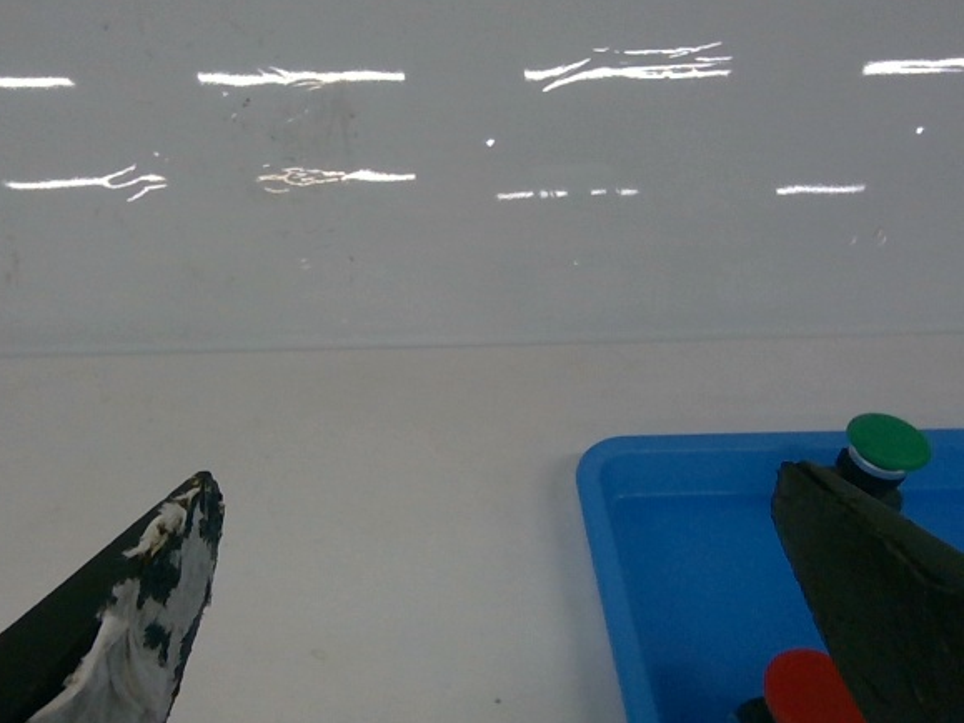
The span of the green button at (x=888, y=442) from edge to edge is 40 millimeters.
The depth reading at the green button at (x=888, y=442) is 350 millimeters.
